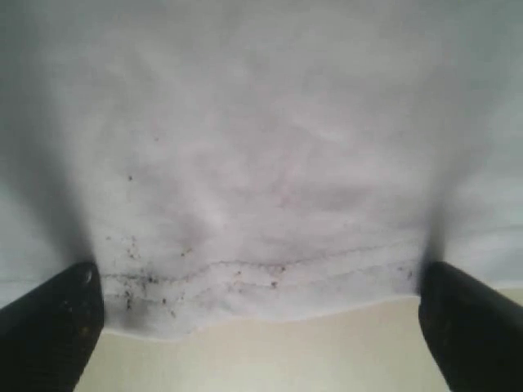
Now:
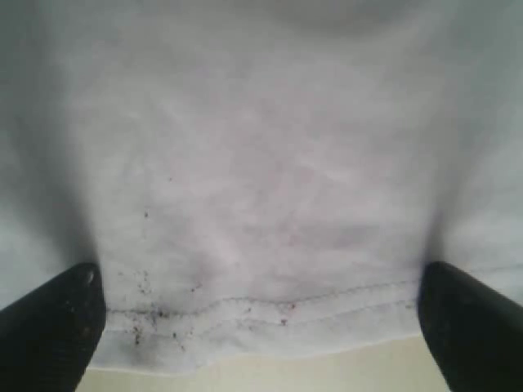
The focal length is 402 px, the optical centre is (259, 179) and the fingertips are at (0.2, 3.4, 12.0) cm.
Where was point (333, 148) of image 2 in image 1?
[327, 105]
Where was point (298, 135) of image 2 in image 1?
[290, 92]
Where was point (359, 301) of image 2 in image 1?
[352, 264]
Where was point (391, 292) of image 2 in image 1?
[384, 255]
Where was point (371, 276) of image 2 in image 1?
[364, 238]
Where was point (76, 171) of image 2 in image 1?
[57, 132]
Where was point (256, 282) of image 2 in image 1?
[246, 245]
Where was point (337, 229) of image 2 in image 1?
[330, 189]
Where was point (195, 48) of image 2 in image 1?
out of view
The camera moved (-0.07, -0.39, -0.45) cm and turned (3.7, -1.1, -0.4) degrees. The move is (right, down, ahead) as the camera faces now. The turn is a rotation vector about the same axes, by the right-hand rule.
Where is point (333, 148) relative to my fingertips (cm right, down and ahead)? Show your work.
Same point in image 1: (327, 105)
Lens distortion: small
With the camera's turn undone = (327, 105) rotated by (-3.7, 1.1, 0.4) degrees = (335, 132)
Shift in y = 132 - 148 = -16 px
Pixels from centre = 132 - 179 = -47 px
Depth = (focal length · move down - pixels from centre · move ahead) / shift = (402 · (-0.39) - (-47) · (-0.45)) / (-16) = (-156.78 - 21.15) / (-16) = -177.93 / (-16) = 11.1 cm
Right of the camera = (x - centre x) · depth / focal length = (333 - 259) · 11.1 / 402 = 2.0 cm
Down from the camera = (y - centre y) · depth / focal length = (148 - 179) · 11.1 / 402 = -0.9 cm
From the fingertips = (right, down, depth) - fingertips = (2.0, -0.9, 11.1) - (0.2, 3.4, 12.0) = (1.8, -4.3, -0.9) cm
Would the fingertips close on that exact spot? no
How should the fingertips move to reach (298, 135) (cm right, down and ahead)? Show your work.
Same point in image 1: (290, 92)
Lens distortion: small
With the camera's turn undone = (290, 92) rotated by (-3.7, 1.1, 0.4) degrees = (298, 119)
Shift in y = 119 - 135 = -16 px
Pixels from centre = 119 - 179 = -60 px
Depth = (focal length · move down - pixels from centre · move ahead) / shift = (402 · (-0.39) - (-60) · (-0.45)) / (-16) = (-156.78 - 27) / (-16) = -183.78 / (-16) = 11.5 cm
Right of the camera = (x - centre x) · depth / focal length = (298 - 259) · 11.5 / 402 = 1.1 cm
Down from the camera = (y - centre y) · depth / focal length = (135 - 179) · 11.5 / 402 = -1.3 cm
From the fingertips = (right, down, depth) - fingertips = (1.1, -1.3, 11.5) - (0.2, 3.4, 12.0) = (0.9, -4.7, -0.5) cm
Would the fingertips close on that exact spot? no
